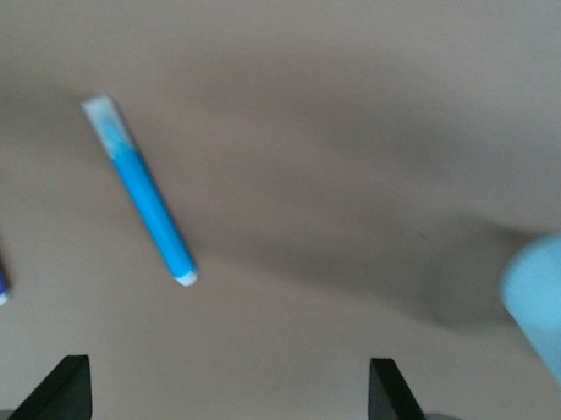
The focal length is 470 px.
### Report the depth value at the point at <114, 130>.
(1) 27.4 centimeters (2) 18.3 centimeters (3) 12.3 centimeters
(1) 27.4 centimeters

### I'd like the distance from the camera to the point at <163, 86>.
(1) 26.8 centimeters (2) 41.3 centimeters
(1) 26.8 centimeters

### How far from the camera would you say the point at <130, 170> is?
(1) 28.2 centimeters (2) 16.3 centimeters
(1) 28.2 centimeters

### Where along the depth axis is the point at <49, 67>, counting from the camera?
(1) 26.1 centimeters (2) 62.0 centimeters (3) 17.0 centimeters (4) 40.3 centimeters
(1) 26.1 centimeters

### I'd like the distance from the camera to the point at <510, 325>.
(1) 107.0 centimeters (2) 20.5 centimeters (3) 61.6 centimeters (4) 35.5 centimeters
(4) 35.5 centimeters

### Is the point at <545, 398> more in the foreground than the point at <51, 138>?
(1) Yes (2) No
(2) No

